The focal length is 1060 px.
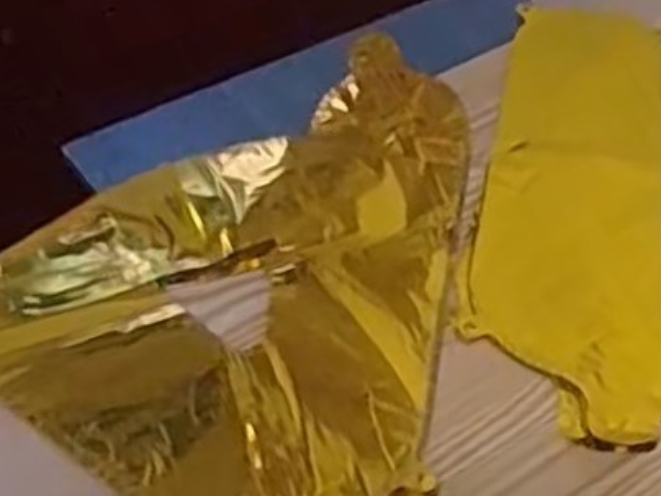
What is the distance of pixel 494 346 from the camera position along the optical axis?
61.4 cm

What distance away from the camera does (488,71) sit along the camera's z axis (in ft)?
2.589

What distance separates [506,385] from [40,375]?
0.255 metres

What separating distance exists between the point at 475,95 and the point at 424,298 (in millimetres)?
202

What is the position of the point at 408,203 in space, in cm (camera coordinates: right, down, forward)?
(5.0, -2.9, 67.7)

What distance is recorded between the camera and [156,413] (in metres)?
0.583

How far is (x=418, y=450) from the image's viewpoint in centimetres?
55.7

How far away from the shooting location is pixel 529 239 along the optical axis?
67.7 cm

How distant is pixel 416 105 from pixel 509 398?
0.255 m

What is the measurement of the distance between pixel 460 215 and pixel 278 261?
121 millimetres

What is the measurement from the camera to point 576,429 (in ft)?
1.878

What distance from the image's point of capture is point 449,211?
676 mm

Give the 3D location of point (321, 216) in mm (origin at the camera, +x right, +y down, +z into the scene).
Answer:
(-5, -20, 666)

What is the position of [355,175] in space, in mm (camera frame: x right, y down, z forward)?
(17, -47, 690)

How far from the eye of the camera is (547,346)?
614 mm

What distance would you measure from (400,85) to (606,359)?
0.902 feet

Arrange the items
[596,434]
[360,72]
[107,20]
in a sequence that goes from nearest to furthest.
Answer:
[596,434] < [360,72] < [107,20]

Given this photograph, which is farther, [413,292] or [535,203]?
[535,203]

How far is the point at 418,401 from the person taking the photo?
577mm

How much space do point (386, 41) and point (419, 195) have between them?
15.5 cm

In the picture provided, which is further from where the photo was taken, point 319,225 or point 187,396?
point 319,225

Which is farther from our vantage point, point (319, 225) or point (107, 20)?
point (107, 20)

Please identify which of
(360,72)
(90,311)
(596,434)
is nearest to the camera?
(596,434)
